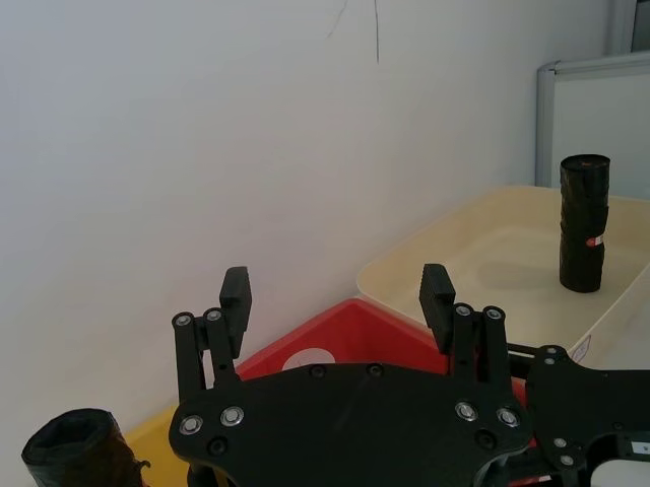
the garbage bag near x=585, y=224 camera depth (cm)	42.9
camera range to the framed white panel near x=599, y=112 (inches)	27.1
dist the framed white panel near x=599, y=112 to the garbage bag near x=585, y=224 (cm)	38.4
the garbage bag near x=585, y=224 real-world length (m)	0.163
